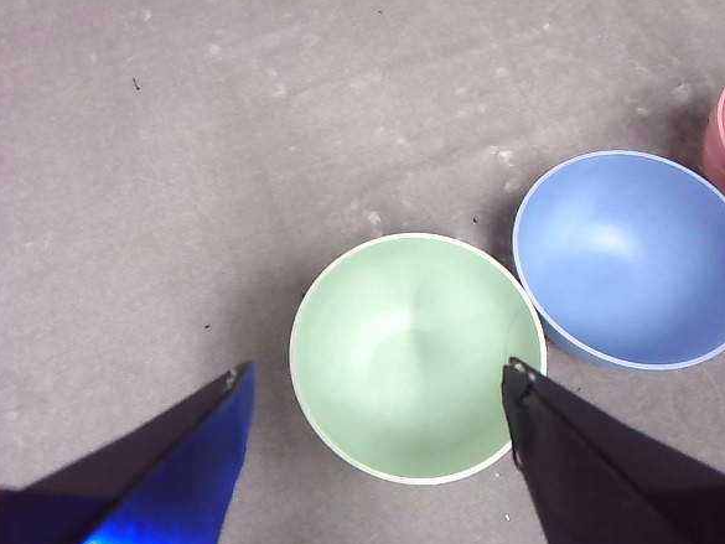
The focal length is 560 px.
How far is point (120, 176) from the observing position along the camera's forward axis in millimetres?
485

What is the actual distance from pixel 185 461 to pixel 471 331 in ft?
1.063

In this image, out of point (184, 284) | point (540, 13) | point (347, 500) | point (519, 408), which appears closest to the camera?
point (519, 408)

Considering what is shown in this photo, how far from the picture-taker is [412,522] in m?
0.362

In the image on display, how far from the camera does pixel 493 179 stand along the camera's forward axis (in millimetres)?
463

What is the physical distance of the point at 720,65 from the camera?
49.7 centimetres

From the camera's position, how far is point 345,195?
0.465 m

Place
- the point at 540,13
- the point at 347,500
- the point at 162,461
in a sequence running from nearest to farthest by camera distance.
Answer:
the point at 162,461 < the point at 347,500 < the point at 540,13

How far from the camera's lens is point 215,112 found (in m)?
0.508

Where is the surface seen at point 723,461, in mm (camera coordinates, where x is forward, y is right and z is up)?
(363, 235, -124)

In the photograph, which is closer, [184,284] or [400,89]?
[184,284]

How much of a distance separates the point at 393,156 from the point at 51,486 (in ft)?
1.424

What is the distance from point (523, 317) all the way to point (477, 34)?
0.316 m

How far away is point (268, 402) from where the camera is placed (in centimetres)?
39.9

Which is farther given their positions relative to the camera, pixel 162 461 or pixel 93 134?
pixel 93 134

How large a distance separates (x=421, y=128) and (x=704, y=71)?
260 millimetres

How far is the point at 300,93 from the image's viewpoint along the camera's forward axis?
0.512 m

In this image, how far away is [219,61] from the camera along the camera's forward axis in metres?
0.533

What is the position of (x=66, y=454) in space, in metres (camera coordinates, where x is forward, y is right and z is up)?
(0.392, -0.201, -0.124)

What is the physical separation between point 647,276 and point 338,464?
0.839 ft

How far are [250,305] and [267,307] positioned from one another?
0.012 m

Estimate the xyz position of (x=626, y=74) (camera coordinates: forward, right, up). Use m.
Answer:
(0.500, 0.237, 0.177)

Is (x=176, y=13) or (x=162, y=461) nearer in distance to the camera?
(x=162, y=461)
